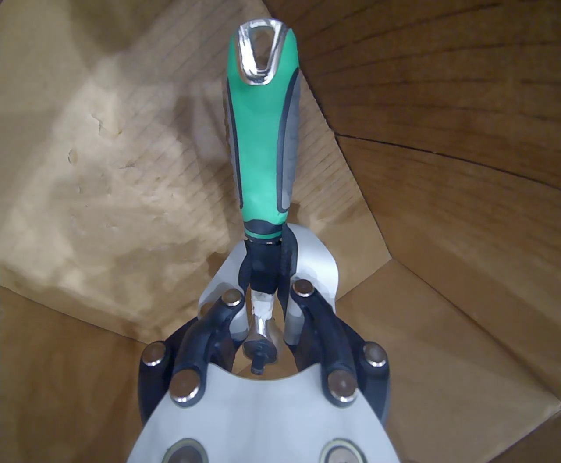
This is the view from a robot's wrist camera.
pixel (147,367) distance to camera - 7.2 cm
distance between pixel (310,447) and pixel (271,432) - 1.1 cm
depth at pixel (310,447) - 5.2 cm
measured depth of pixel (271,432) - 5.4 cm
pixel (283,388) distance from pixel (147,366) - 4.8 cm
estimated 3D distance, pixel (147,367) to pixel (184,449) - 3.1 cm
